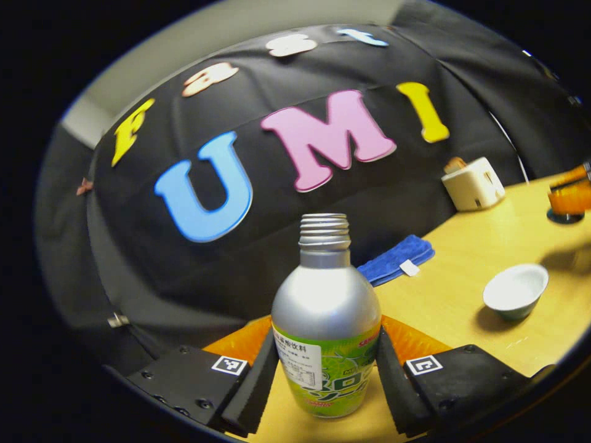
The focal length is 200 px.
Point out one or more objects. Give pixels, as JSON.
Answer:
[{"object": "white teacup", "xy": [515, 289]}, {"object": "silver water bottle", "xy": [325, 307]}, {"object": "lid", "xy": [566, 216]}]

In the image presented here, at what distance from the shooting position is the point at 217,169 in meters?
0.546

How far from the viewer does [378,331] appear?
3.44 inches

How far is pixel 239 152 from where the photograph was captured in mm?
544

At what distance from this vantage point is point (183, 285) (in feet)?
1.889

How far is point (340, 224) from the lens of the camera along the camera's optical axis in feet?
0.314

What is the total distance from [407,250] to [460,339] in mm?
405

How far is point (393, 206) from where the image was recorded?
572 mm

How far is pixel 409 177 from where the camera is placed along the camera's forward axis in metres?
0.564

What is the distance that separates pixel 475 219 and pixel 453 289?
0.392 m

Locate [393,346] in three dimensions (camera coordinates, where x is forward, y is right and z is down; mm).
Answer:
(76, 49, 77)

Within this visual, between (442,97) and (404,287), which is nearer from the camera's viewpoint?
(404,287)

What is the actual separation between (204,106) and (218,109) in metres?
0.077

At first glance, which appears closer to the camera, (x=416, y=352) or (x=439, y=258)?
(x=416, y=352)

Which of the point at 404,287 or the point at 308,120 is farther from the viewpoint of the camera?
the point at 308,120

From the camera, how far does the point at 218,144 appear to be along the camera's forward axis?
0.543 meters

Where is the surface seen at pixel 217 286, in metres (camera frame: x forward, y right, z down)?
(0.583, -0.263, 0.237)

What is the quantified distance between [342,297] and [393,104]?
744 millimetres
